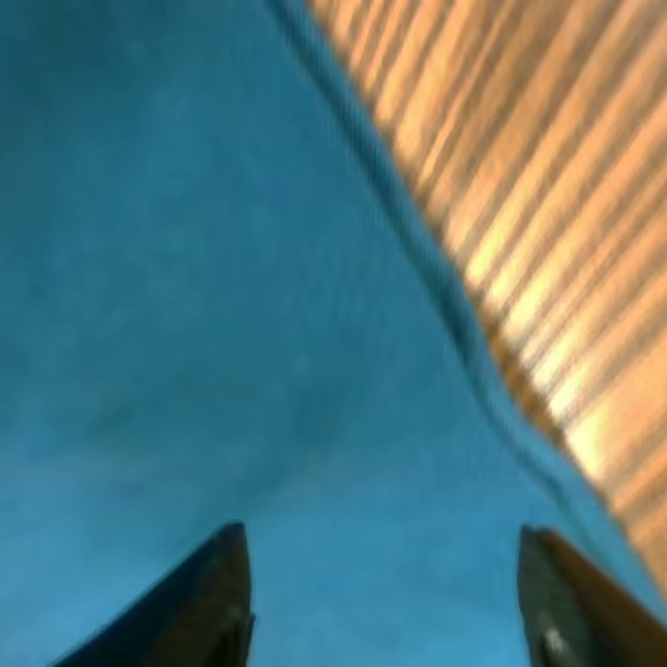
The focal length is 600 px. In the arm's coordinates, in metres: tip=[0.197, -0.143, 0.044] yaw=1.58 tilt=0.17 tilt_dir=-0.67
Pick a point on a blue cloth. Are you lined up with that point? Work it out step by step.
Blue cloth: pixel (147, 339)
Where the gripper would land: (426, 345)
Error right in the picture ≈ -0.072 m
Error up in the picture ≈ -0.005 m
Picture right, in the arm's axes = (cos(yaw), sin(yaw)) = (cos(1.58), sin(1.58)) = (-0.009, 1.000)
Picture up, in the arm's axes = (-sin(yaw), cos(yaw)) = (-1.000, -0.009)
Move = error right × picture right + error up × picture up = -0.072 × (-0.009, 1.000) + (-0.005) × (-1.000, -0.009) = (0.006, -0.072) m
Target = tip + move = (0.197, -0.143) + (0.006, -0.072) = (0.203, -0.215) m
Length of the move = √(0.006² + (-0.072)²) = 0.072 m
Lined up (within 0.02 m)? 0.072 ≥ 0.02, so no
